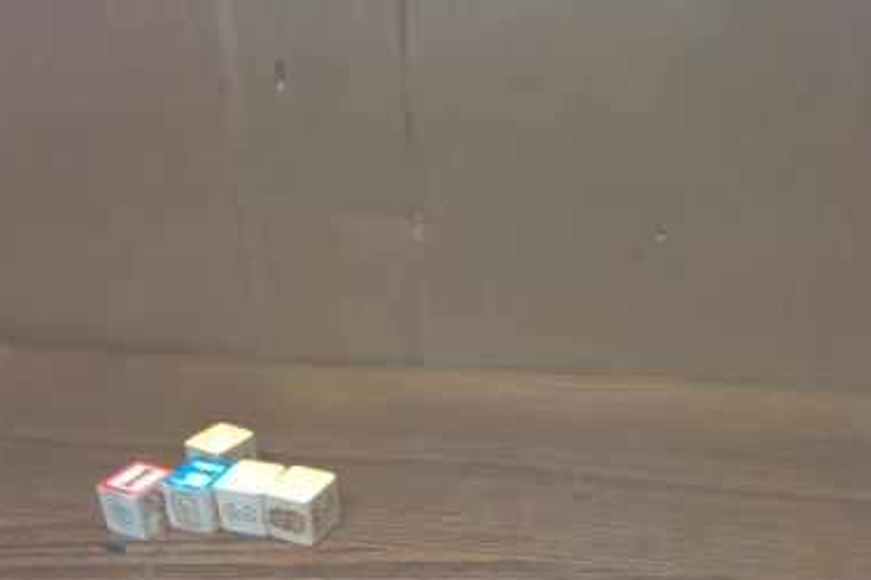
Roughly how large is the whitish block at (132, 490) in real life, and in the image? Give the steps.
True size ≈ 3.9 cm
Edge pixels: (131, 534), (134, 464)
Apparent size = √((134 − 131)² + (534 − 464)²) = 70 px
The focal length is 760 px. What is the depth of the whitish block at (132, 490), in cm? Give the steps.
Distance = focal length × true size ÷ apparent size = 760 × 3.9 ÷ 70 = 42.3 cm
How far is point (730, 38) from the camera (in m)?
0.515
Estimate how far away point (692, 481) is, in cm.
48.7
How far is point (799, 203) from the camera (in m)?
0.555
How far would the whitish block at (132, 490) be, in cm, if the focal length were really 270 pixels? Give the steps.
Distance = focal length × true size ÷ apparent size = 270 × 3.9 ÷ 70 = 15.0 cm
